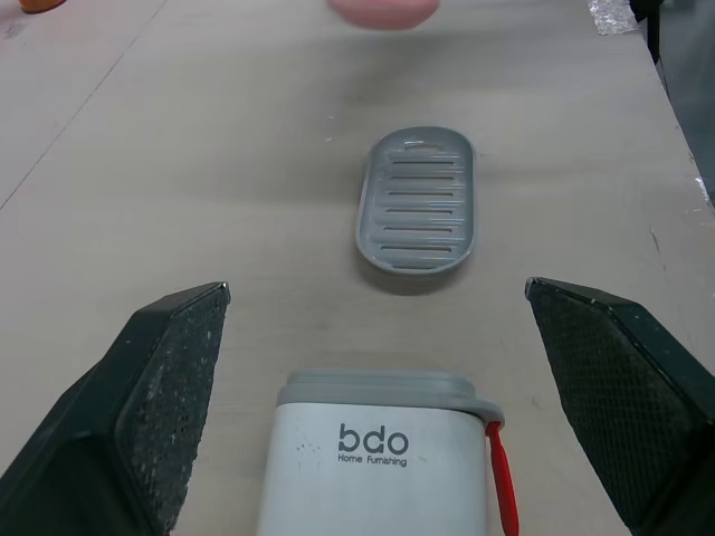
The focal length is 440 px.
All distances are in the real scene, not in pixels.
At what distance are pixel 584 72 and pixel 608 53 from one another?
0.027 meters

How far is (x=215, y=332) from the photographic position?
93 mm

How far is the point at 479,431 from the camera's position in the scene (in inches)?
4.89

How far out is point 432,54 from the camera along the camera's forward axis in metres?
0.301

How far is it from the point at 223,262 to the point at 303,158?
8.1 cm

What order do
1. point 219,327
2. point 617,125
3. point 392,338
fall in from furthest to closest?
point 617,125
point 392,338
point 219,327

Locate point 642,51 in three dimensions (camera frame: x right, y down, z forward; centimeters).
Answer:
(17.8, -13.6, 27.4)

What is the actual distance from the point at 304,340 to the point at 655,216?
169mm

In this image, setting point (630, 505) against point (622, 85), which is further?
point (622, 85)

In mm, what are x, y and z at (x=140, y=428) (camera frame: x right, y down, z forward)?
(-31, 22, 60)

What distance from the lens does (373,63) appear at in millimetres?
305

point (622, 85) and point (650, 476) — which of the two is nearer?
point (650, 476)

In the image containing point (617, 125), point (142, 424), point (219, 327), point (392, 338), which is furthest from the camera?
point (617, 125)

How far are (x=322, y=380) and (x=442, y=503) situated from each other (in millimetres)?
47

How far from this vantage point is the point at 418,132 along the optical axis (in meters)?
0.251

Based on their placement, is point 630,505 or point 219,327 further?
point 219,327

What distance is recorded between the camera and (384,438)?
12.0 cm

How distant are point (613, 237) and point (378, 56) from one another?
203mm

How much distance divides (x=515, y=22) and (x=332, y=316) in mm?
260

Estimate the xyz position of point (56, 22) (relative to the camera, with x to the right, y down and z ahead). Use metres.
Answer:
(-0.314, -0.252, 0.446)

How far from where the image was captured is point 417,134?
0.828 ft

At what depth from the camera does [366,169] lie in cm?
23.9

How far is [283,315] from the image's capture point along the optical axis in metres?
0.200
